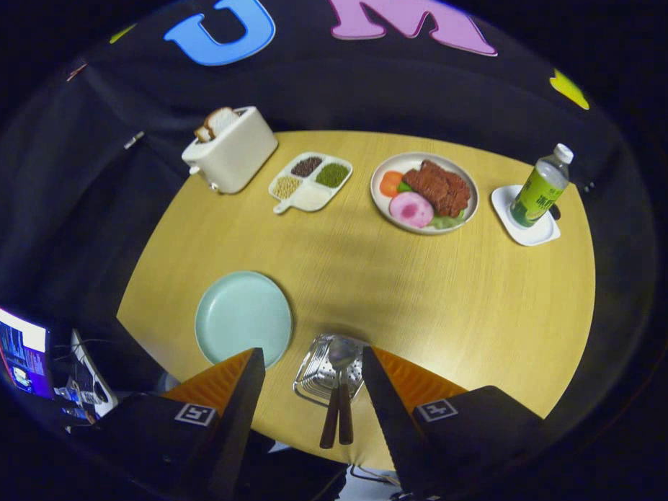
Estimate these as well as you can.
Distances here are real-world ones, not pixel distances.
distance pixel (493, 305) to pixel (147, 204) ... 1.282 m.
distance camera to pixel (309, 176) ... 0.496 m.
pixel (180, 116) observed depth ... 0.624 m.
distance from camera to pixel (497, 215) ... 0.355 m.
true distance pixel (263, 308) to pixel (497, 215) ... 0.464 m.
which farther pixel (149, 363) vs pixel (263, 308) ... Pixel (149, 363).
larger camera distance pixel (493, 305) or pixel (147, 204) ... Pixel (147, 204).
